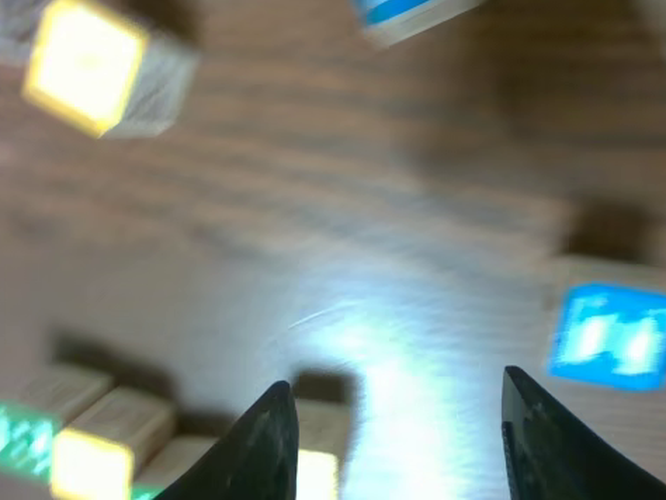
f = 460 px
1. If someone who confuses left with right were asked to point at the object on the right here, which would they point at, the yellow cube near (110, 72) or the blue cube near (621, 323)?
the yellow cube
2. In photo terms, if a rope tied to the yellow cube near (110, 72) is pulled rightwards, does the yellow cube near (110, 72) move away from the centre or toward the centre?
toward the centre
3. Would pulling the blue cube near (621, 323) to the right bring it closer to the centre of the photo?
no
